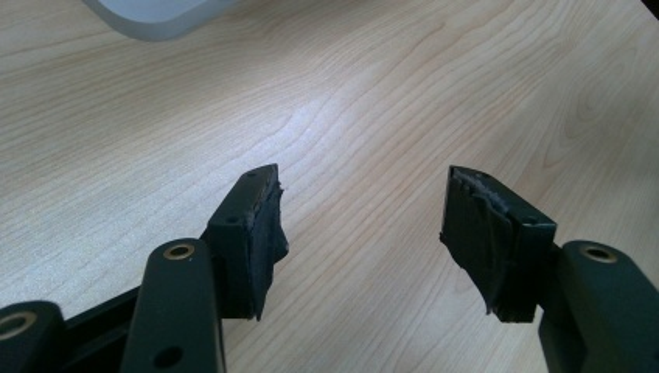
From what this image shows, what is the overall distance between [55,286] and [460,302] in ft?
0.60

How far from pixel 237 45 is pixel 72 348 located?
16.3cm

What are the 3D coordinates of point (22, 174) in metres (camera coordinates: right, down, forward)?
(-0.118, -0.005, 0.129)

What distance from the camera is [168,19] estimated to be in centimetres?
16.1

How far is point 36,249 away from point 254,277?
0.336 feet

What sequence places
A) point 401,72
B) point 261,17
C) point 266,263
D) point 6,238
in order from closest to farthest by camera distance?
point 266,263 → point 6,238 → point 261,17 → point 401,72

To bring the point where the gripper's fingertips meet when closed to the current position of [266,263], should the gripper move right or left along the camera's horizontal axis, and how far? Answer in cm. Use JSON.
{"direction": "left", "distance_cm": 2.6}

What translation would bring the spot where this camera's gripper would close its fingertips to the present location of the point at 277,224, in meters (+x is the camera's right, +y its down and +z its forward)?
(-0.025, 0.009, -0.012)

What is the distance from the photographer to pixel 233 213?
0.246 feet

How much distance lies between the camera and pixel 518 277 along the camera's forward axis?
73mm

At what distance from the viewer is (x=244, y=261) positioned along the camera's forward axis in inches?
2.85

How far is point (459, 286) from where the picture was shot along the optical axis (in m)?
0.18

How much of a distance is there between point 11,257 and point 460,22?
30.2 cm

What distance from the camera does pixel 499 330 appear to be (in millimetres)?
184

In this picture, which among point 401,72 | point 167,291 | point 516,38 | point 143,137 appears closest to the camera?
point 167,291

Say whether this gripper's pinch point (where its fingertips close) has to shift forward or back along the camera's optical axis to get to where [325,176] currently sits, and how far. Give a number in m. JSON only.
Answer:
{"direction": "forward", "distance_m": 0.064}

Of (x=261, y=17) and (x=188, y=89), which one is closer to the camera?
(x=188, y=89)

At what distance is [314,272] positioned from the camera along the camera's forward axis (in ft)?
0.52

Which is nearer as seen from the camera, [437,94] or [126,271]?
[126,271]

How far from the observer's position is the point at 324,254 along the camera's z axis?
0.532 feet

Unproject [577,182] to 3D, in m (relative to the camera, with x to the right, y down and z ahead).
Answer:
(0.186, -0.003, 0.251)

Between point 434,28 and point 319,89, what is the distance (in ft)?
0.39

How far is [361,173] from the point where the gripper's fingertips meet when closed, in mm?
74

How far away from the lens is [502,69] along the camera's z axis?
26.4cm

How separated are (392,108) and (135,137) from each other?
140 millimetres

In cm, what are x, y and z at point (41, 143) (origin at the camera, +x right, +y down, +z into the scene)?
(-11.6, -1.7, 13.4)

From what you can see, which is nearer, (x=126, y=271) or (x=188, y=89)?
(x=126, y=271)
